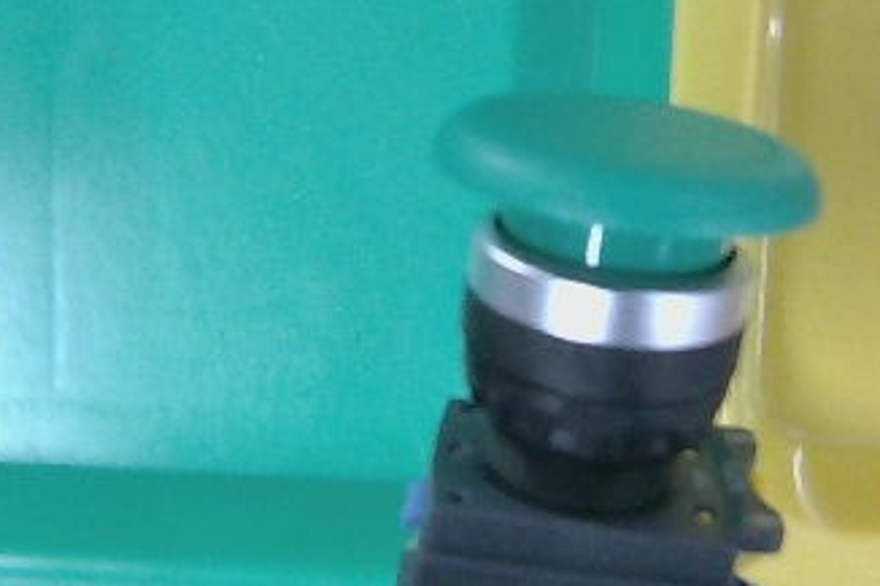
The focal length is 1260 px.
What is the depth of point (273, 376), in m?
0.254
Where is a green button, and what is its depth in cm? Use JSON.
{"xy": [646, 187], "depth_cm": 12.1}
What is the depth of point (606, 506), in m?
0.129
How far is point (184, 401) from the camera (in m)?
0.255
